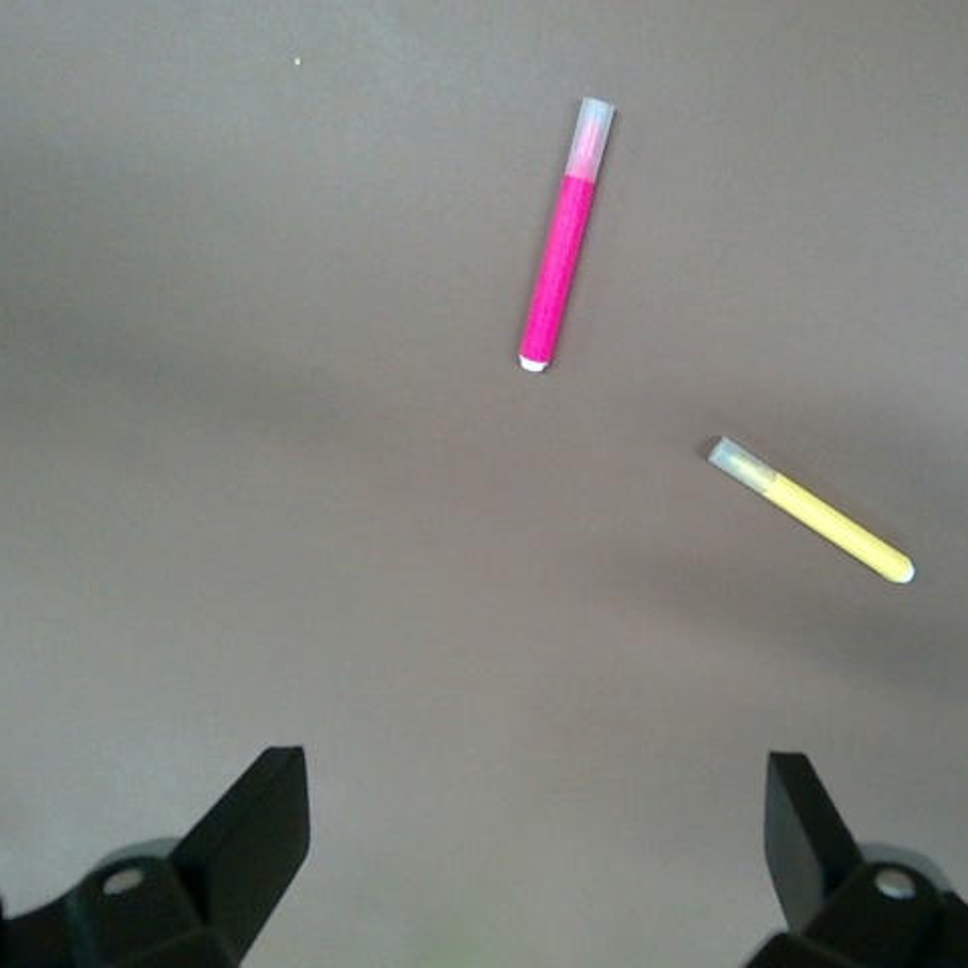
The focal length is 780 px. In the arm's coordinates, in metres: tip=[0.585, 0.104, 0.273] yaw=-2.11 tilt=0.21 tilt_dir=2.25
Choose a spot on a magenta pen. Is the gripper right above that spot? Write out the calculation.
Magenta pen: at (595, 111)
Where the gripper would land: (608, 439)
Offset right in the picture ≈ -0.004 m
Offset up in the picture ≈ 0.163 m
Picture right, in the arm's axes = (cos(yaw), sin(yaw)) = (cos(-2.11), sin(-2.11)) = (-0.513, -0.858)
Picture up, in the arm's axes = (-sin(yaw), cos(yaw)) = (0.858, -0.513)
Move = offset right * picture right + offset up * picture up = -0.004 * (-0.513, -0.858) + 0.163 * (0.858, -0.513) = (0.142, -0.080) m
New position = tip + move = (0.585, 0.104) + (0.142, -0.080) = (0.727, 0.024) m
Length of the move = sqrt(0.142^2 + (-0.080)^2) = 0.163 m
Lined up (within 0.02 m)? 0.163 >= 0.02, so no
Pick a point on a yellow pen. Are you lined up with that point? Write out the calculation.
Yellow pen: at (729, 458)
Where the gripper would land: (608, 439)
Offset right in the picture ≈ 0.065 m
Offset up in the picture ≈ -0.009 m
Picture right, in the arm's axes = (cos(yaw), sin(yaw)) = (cos(-2.11), sin(-2.11)) = (-0.513, -0.858)
Picture up, in the arm's axes = (-sin(yaw), cos(yaw)) = (0.858, -0.513)
Move = offset right * picture right + offset up * picture up = 0.065 * (-0.513, -0.858) + (-0.009) * (0.858, -0.513) = (-0.041, -0.051) m
New position = tip + move = (0.585, 0.104) + (-0.041, -0.051) = (0.544, 0.053) m
Length of the move = sqrt((-0.041)^2 + (-0.051)^2) = 0.065 m
Lined up (within 0.02 m)? 0.065 >= 0.02, so no
